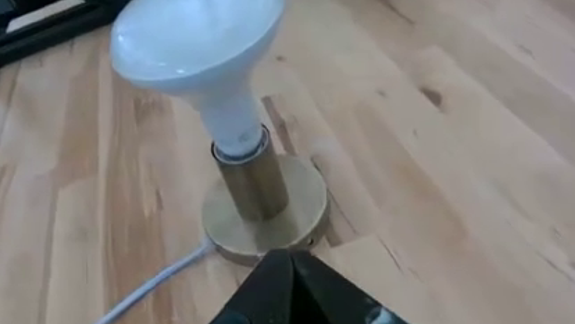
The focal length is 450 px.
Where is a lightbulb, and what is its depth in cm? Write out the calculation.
Position in the image: (193, 29)
Edges: (111, 39), (252, 63)
Span in the image = √((252 - 111)² + (63 - 39)²) = 143 px
True span ≈ 6.8 cm
Distance from the camera = focal length · true span / span in the image = 450 · 6.8 / 143 = 21.4 cm
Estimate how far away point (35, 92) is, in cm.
55.4
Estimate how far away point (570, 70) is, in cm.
34.2
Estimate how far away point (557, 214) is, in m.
0.270
